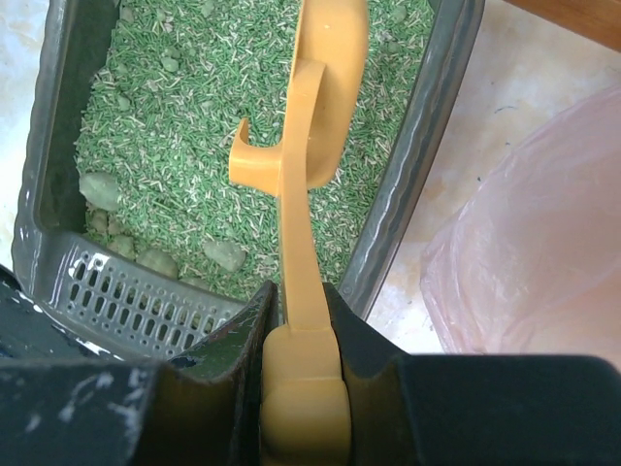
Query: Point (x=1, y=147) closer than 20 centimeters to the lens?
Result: nope
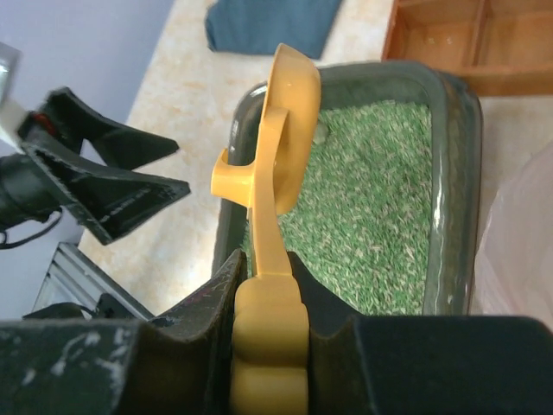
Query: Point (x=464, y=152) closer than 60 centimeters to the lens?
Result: yep
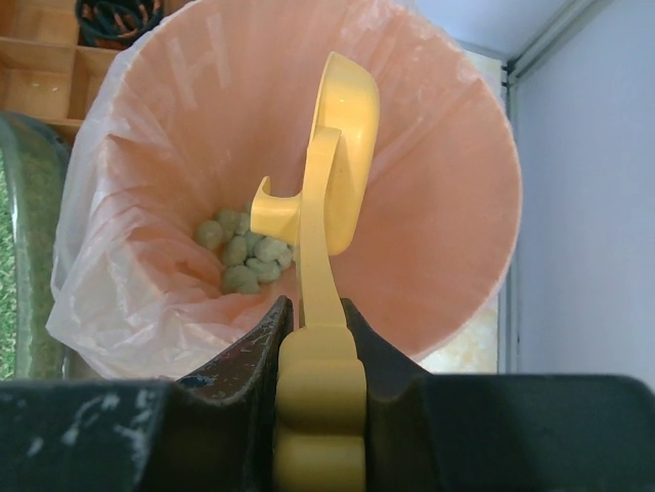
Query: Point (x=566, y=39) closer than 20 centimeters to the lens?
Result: nope
